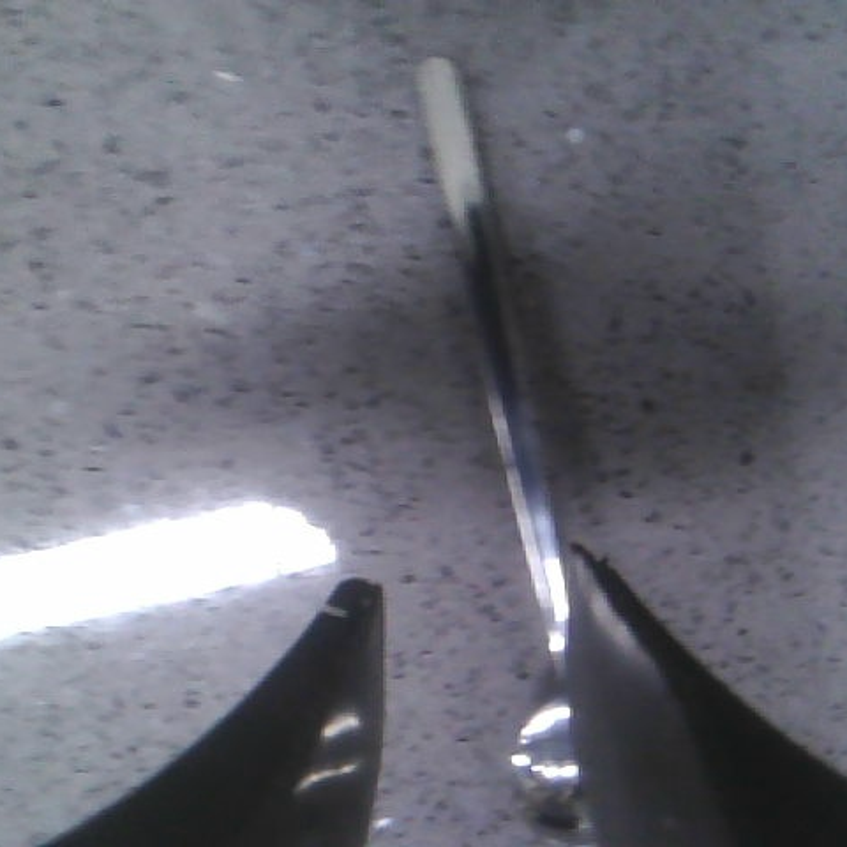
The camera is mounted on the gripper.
move to the spoon in tool frame: 2 centimetres right, 8 centimetres down, 6 centimetres forward
